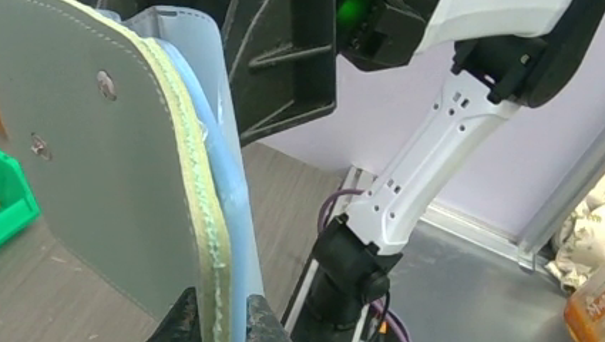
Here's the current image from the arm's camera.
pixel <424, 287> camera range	33.7 inches.
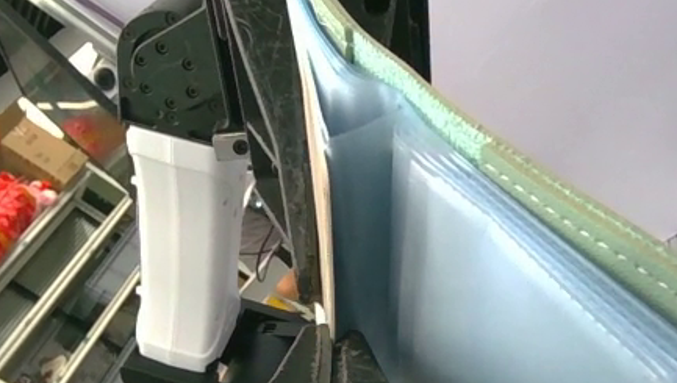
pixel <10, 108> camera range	161.9 inches.
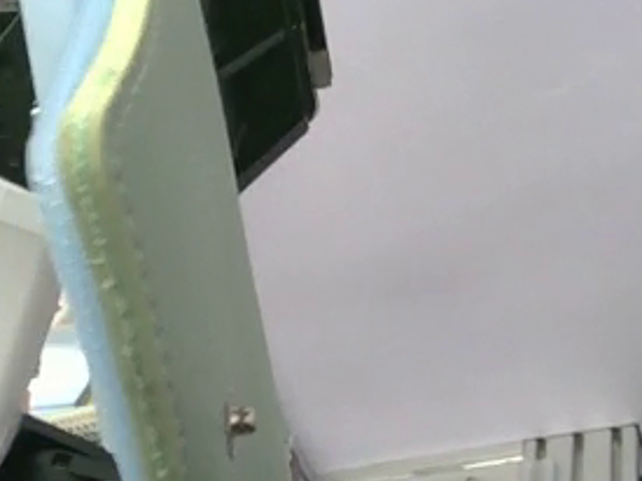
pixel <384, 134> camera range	28.1 inches.
